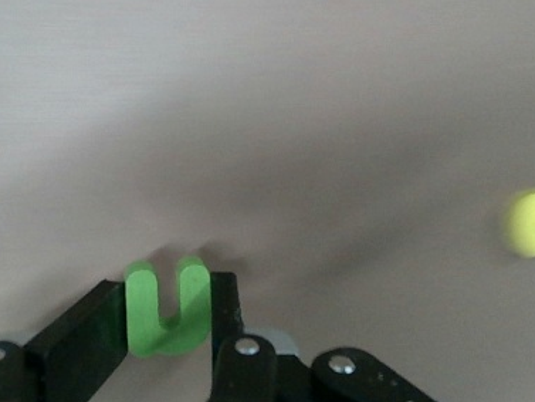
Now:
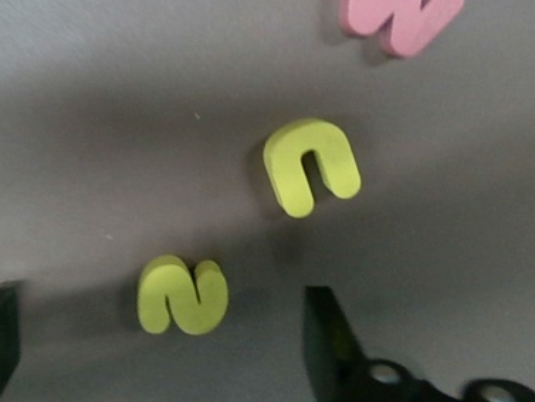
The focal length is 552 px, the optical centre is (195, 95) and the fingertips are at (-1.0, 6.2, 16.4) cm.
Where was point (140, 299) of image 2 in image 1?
[518, 230]
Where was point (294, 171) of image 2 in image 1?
out of view
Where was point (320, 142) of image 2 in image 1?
out of view
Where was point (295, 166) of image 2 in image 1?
out of view
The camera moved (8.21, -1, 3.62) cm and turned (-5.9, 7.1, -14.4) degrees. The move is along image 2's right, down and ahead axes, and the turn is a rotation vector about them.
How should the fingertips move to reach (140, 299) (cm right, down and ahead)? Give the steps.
Same point in image 1: (518, 230)
Lens distortion: small
Without the rotation = (518, 230) rotated by (5.9, -7.1, 14.4) degrees = (394, 227)
Disparity in x = 394 - 140 = 254 px
Pixels from centre = 394 - 195 = 199 px
Depth = (focal length * move right - pixels from centre * move ahead) / disparity = (552 * 8.21 - 199 * 3.62) / 254 = (4531.92 - 720.38) / 254 = 3811.54 / 254 = 15.0 cm
Right of the camera = (x - centre x) * depth / focal length = (140 - 195) * 15.0 / 552 = -1.5 cm
Down from the camera = (y - centre y) * depth / focal length = (299 - 95) * 15.0 / 552 = 5.5 cm
From the fingertips = (right, down, depth) - fingertips = (-1.5, 5.5, 15.0) - (-1.0, 6.2, 16.4) = (-0.5, -0.7, -1.4) cm
Between the fingers? yes
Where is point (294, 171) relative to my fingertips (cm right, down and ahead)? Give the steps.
Same point in image 1: out of view, so can't triangulate
Depth by eye ≈ 15.1 cm
Right of the camera = (x - centre x) * depth / focal length = (294 - 195) * 15.1 / 552 = 2.7 cm
Down from the camera = (y - centre y) * depth / focal length = (171 - 95) * 15.1 / 552 = 2.1 cm
From the fingertips = (right, down, depth) - fingertips = (2.7, 2.1, 15.1) - (-1.0, 6.2, 16.4) = (3.7, -4.1, -1.3) cm
Between the fingers? no
